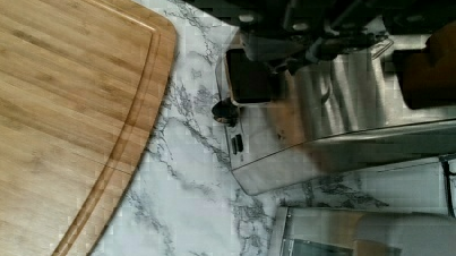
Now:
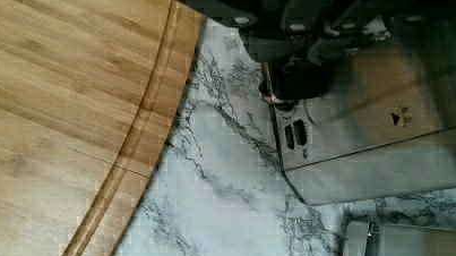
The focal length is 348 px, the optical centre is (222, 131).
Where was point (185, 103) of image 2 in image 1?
[160, 119]
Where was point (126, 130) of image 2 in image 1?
[114, 140]
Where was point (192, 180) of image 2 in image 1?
[165, 177]
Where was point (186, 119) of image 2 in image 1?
[160, 131]
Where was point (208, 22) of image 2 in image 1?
[179, 57]
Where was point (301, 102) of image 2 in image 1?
[239, 120]
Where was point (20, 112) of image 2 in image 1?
[38, 127]
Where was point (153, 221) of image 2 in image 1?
[134, 207]
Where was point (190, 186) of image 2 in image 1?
[163, 181]
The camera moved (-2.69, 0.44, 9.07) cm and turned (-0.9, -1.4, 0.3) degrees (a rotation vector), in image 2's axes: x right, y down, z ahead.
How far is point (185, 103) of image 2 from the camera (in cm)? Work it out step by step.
In image 1: (160, 119)
Lens distortion: small
With the camera's turn undone = (160, 119) rotated by (0.9, 1.4, -0.3) degrees = (169, 114)
Parallax in x = 169 - 185 = -16 px
Pixels from centre = 169 - 222 = -53 px
Depth = (focal length * move right - pixels from centre * move ahead) / parallax = (348 * (-2.69) - (-53) * 9.07) / (-16) = (-936.12 - (-480.71)) / (-16) = -455.41 / (-16) = 28.5 cm
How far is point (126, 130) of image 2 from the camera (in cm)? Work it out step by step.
In image 1: (114, 140)
Lens distortion: small
With the camera's turn undone = (114, 140) rotated by (0.9, 1.4, -0.3) degrees = (123, 135)
Parallax in y = 135 - 130 = 5 px, too small to triangulate
Depth by eye: about 24.2 cm
